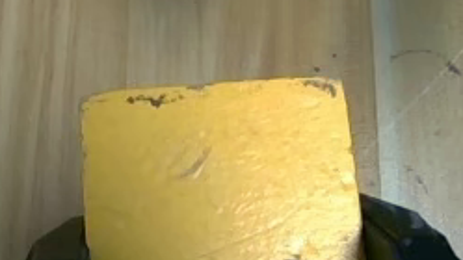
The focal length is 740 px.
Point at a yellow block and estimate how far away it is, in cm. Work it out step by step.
Pixel: (222, 203)
Edge pixels: (85, 220), (358, 202)
Size in the image = √((358 − 85)² + (220 − 202)²) = 274 px
Real size ≈ 4.1 cm
Distance = focal length × real size ÷ size in the image = 740 × 4.1 ÷ 274 = 11.1 cm
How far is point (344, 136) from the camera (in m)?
0.11
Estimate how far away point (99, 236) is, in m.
0.11
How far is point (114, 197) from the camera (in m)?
0.11
